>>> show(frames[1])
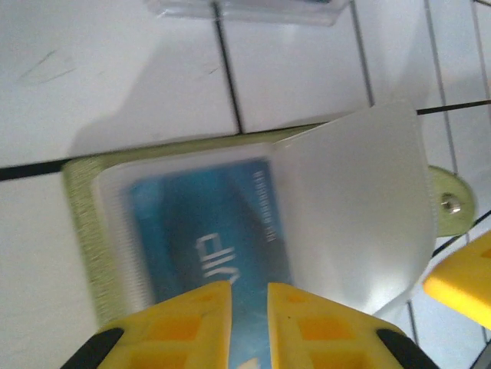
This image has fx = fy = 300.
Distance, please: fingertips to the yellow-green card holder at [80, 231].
0.055 m
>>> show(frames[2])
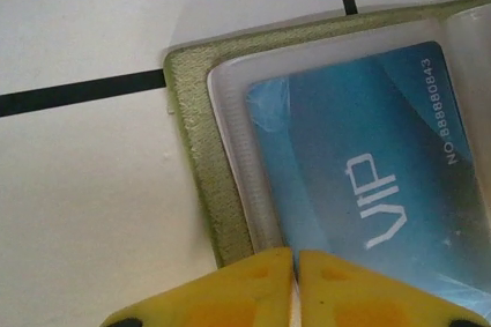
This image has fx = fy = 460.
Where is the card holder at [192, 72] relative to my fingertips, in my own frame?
0.022 m to the left, 0.035 m up, 0.021 m forward
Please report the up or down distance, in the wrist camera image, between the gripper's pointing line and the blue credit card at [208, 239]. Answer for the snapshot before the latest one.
0.010 m up
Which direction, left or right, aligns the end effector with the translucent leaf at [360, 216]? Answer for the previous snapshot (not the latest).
right
